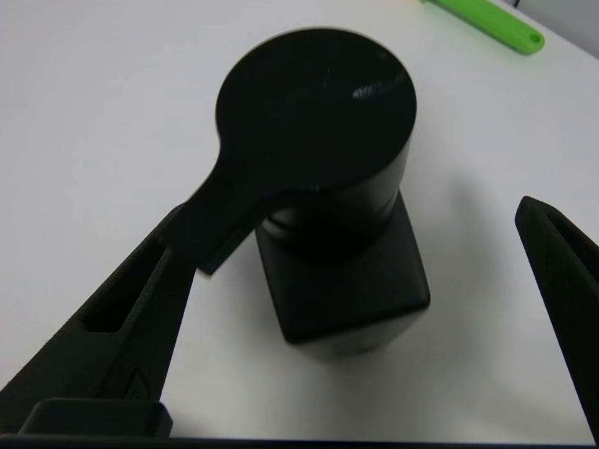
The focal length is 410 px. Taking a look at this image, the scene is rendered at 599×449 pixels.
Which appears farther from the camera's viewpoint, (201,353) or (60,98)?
(60,98)

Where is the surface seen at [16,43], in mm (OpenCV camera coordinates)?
(-198, -127, 298)

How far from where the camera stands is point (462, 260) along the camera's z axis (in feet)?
0.696

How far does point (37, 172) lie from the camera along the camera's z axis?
25.3cm

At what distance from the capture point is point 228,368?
0.653 ft

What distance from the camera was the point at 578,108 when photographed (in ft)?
0.804

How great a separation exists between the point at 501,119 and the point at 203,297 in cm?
20.6

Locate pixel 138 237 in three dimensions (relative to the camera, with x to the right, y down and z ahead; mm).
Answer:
(-88, 7, 230)

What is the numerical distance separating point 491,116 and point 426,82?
1.88 inches

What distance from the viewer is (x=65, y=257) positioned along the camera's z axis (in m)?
0.229

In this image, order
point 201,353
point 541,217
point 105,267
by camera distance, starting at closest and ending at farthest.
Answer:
point 541,217 → point 201,353 → point 105,267

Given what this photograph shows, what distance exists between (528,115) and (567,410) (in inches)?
6.71

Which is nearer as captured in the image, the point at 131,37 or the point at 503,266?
the point at 503,266

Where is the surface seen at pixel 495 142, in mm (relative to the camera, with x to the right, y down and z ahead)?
(120, -50, 240)

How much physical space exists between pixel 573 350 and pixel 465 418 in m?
0.111

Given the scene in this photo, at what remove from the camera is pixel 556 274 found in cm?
9.9

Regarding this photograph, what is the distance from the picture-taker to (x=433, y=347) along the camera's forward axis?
0.196 m

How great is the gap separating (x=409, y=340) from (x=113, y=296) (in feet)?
0.493

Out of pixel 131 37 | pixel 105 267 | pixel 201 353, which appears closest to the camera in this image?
pixel 201 353

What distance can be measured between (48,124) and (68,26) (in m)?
0.086

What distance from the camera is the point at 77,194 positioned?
24.4cm

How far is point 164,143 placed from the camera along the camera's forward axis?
254 millimetres
